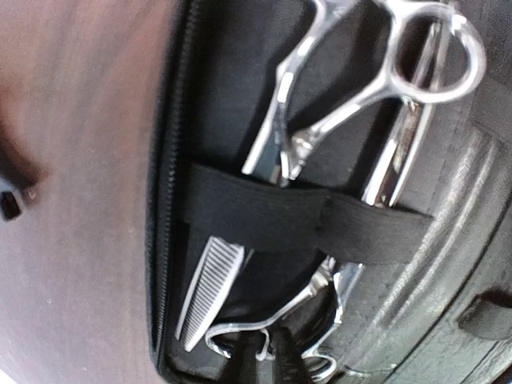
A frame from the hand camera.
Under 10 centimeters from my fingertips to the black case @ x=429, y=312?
Yep.
